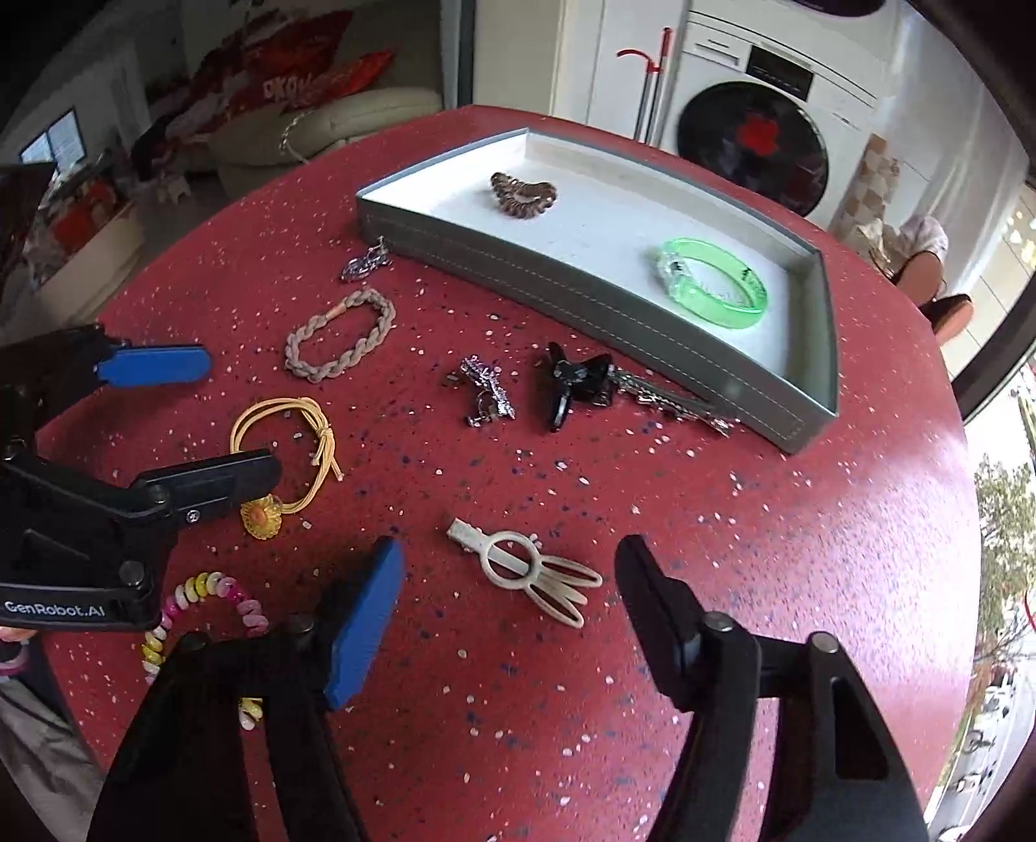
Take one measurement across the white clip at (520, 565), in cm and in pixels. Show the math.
True size ≈ 1.8 cm
Edges: (509, 589), (532, 542)
Size in pixels = √((532 − 509)² + (589 − 542)²) = 52 px
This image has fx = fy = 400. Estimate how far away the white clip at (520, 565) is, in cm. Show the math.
Distance from the camera = focal length × true size / size in pixels = 400 × 1.8 / 52 = 13.8 cm
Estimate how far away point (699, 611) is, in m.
0.076
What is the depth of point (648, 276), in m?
0.218
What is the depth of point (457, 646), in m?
0.119
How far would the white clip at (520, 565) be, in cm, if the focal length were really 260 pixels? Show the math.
Distance from the camera = focal length × true size / size in pixels = 260 × 1.8 / 52 = 9.0 cm
